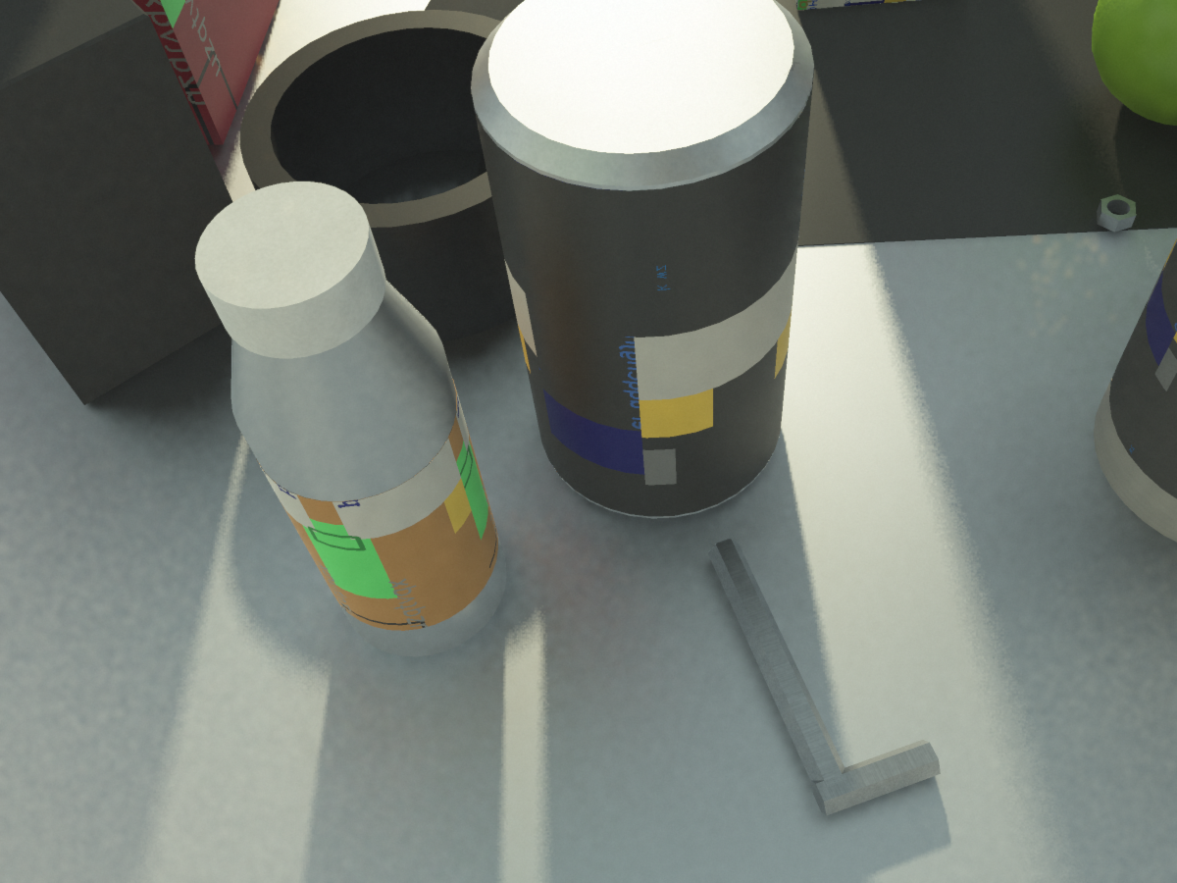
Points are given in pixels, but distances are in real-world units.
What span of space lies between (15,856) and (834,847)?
18.6cm

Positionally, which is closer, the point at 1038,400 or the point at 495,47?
the point at 495,47

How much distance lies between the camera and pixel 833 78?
39.5cm

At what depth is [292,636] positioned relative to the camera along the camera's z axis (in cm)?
29.2

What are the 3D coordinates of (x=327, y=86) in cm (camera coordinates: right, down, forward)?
(-8.0, -10.9, 35.5)

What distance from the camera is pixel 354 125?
371 millimetres

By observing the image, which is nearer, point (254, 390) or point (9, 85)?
point (254, 390)

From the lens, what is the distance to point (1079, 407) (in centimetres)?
31.1

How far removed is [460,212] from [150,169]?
8.2 centimetres

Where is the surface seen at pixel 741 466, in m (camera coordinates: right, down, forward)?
(0.038, 0.006, 0.290)

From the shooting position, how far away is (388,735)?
274 millimetres

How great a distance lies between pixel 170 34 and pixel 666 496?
22.2 cm

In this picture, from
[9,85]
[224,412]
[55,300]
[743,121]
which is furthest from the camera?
[224,412]

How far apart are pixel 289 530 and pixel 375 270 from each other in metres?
0.129

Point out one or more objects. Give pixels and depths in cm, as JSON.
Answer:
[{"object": "bottle", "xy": [353, 417], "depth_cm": 21.1}, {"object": "nut", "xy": [1116, 207], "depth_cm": 34.8}]

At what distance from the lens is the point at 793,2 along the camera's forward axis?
16.59 inches

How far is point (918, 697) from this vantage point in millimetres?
269

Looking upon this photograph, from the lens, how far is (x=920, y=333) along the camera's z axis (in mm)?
330
